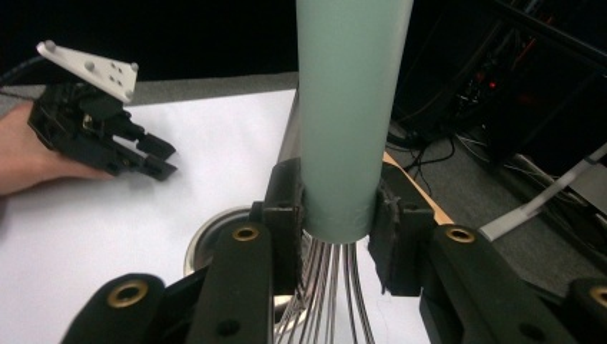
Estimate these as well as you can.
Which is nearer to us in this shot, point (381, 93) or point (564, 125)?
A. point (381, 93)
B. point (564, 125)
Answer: A
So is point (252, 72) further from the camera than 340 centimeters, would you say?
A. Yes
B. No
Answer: B
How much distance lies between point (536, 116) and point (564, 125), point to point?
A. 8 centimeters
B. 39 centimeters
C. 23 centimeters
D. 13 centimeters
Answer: B
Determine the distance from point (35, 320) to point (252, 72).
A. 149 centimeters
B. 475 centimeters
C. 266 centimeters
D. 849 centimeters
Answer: A
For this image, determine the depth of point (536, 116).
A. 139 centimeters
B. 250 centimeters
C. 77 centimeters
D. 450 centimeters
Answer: A
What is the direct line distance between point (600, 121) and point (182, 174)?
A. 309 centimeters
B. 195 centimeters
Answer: B
